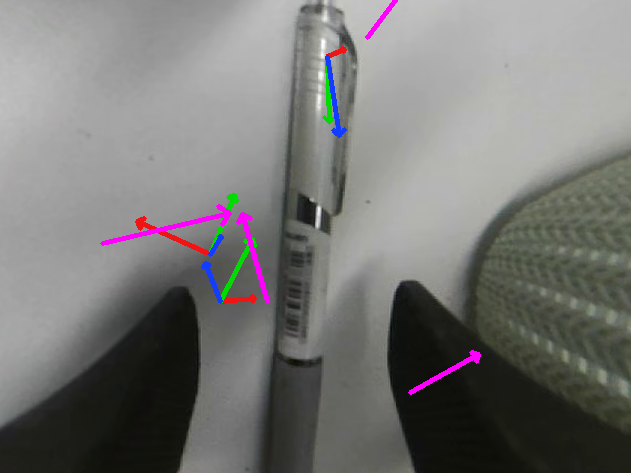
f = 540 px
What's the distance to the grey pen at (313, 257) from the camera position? About 0.130 m.
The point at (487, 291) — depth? About 0.147 m.
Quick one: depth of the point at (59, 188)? About 0.110 m.
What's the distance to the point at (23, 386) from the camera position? About 0.116 m.
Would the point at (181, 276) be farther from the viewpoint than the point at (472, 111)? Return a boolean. False
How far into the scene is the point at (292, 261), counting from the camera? About 0.130 m.
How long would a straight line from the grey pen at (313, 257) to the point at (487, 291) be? About 0.050 m.
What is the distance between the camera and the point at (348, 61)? About 0.126 m.
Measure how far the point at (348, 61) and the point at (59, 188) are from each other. About 0.069 m.
